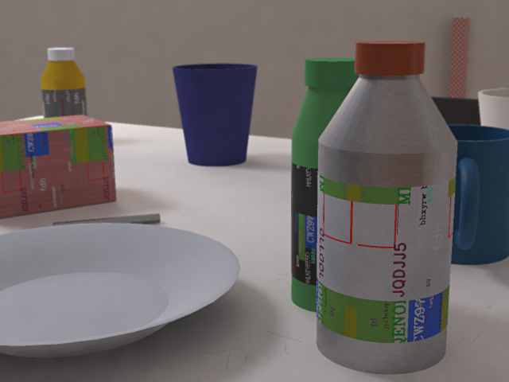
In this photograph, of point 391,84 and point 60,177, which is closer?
point 391,84

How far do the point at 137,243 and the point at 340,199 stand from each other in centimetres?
18.3

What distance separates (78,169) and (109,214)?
0.048m

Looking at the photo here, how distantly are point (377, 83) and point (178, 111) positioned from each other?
3024 mm

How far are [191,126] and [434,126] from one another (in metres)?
0.461

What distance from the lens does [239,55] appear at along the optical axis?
3.304 meters

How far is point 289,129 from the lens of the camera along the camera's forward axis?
11.295 feet

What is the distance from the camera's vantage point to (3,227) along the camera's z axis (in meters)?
0.551

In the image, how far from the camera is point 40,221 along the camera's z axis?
0.565m

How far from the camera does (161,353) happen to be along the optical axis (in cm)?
34.6

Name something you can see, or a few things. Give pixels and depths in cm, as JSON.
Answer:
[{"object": "cup", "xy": [215, 111], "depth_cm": 73.3}]

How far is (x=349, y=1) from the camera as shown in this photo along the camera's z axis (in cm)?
337.1

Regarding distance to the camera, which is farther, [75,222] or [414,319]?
[75,222]

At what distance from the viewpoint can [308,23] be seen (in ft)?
10.986

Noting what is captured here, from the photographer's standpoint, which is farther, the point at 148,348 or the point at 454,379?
the point at 148,348

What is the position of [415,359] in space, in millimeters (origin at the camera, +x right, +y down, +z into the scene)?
(71, 74, 324)

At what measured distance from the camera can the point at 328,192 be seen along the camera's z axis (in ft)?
1.053

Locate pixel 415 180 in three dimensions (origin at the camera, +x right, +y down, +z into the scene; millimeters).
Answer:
(66, -4, 304)
